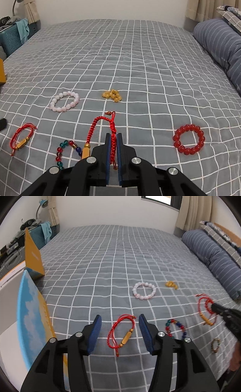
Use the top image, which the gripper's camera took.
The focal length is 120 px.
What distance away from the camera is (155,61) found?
17.97 inches

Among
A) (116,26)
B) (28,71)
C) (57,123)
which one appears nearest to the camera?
(57,123)

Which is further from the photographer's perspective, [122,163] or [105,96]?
[105,96]

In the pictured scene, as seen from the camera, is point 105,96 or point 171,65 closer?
point 105,96

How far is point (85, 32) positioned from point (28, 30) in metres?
0.67

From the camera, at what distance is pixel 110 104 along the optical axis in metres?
0.27

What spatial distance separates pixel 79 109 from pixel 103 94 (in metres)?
0.07

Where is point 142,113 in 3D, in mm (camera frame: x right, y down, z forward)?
(47, 34, 253)

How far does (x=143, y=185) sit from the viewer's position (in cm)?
4.8

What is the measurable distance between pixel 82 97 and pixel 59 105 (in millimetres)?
61

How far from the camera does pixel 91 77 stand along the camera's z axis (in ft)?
1.17

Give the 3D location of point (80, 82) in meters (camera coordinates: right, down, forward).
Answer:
(-0.117, -0.047, 0.332)

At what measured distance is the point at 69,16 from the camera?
0.87m

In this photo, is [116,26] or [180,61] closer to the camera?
[180,61]

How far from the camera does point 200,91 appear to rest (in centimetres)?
33.2

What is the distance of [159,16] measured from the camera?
834 millimetres

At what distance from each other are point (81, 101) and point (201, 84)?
40.7 cm

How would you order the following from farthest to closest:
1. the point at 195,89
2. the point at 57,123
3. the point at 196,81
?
the point at 196,81, the point at 195,89, the point at 57,123

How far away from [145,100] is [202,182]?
229mm

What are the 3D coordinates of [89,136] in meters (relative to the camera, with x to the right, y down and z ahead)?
(-0.041, 0.051, 0.149)

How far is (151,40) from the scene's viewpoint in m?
0.66

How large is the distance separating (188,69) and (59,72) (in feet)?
1.67

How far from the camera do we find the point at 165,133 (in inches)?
8.68
